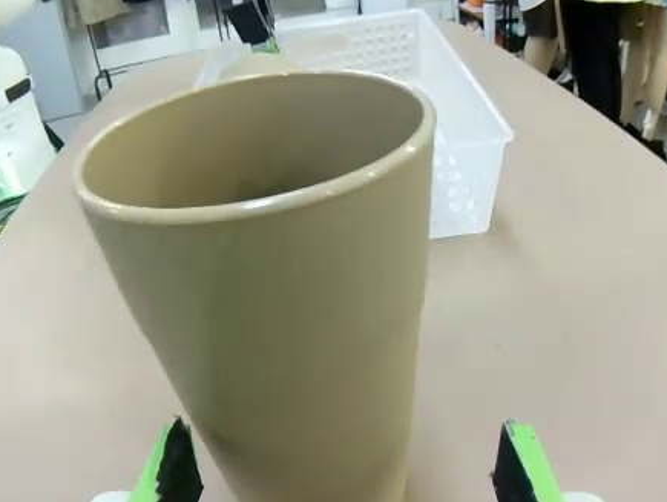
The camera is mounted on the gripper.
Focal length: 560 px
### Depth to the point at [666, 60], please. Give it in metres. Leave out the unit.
1.863

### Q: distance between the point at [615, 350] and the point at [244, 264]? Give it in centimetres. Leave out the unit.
23.5

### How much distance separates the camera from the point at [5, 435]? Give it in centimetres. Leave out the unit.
25.3

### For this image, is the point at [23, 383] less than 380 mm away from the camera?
yes

